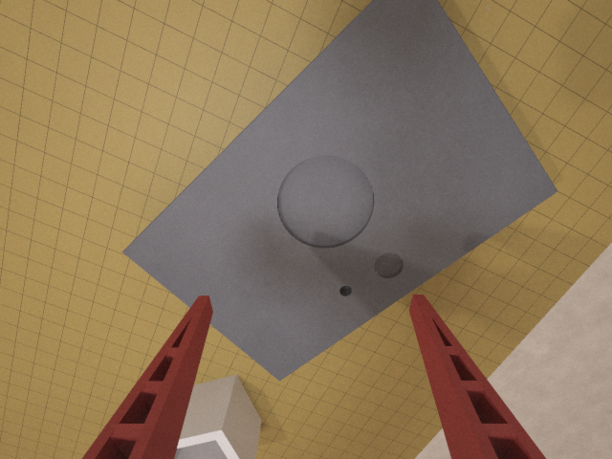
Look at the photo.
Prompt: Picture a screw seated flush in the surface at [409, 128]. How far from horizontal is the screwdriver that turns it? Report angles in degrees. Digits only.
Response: 90

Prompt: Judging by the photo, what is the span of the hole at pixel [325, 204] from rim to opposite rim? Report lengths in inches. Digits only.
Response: 2.1

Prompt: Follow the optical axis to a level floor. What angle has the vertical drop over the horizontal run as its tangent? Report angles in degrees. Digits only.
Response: 68

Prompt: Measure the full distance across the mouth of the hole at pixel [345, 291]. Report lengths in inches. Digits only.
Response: 0.3

